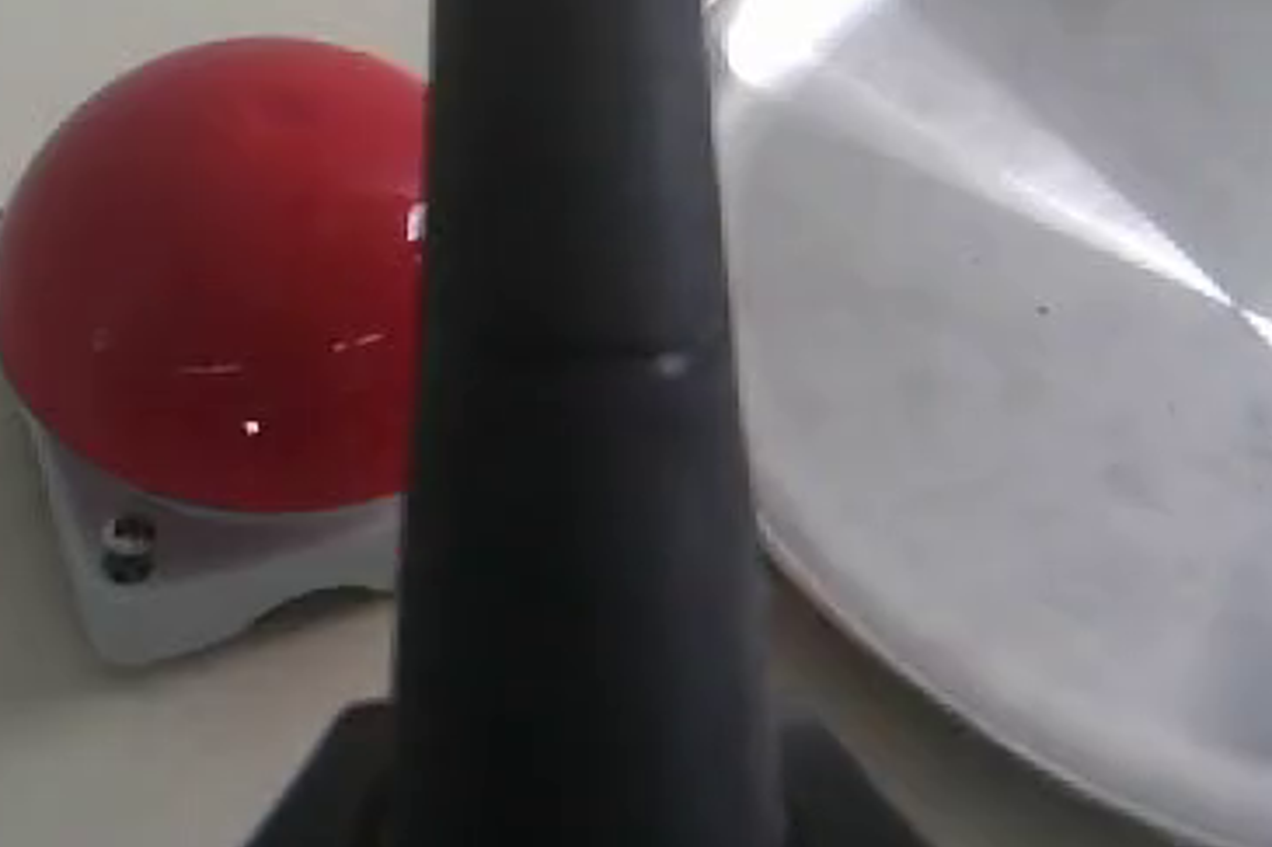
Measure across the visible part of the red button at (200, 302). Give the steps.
Physical size ≈ 10.1 cm
Endpoints: (188, 652), (209, 42)
Size in pixels = √((209 − 188)² + (652 − 42)²) = 610 px
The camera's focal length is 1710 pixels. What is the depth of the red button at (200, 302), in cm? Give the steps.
Depth = focal length × physical size ÷ size in pixels = 1710 × 10.1 ÷ 610 = 28.3 cm
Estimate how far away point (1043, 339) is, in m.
0.35
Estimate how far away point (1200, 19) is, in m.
0.42
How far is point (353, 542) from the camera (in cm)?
28.0
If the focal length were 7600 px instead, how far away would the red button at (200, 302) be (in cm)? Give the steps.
Depth = focal length × physical size ÷ size in pixels = 7600 × 10.1 ÷ 610 = 125.8 cm
